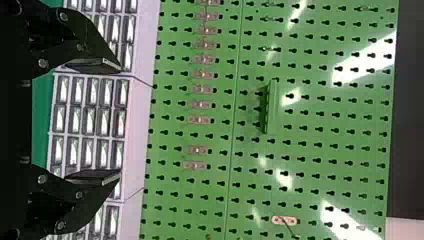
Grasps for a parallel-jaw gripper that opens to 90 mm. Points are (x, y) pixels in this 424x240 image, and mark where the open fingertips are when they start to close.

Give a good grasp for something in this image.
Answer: [[262, 107], [279, 109]]

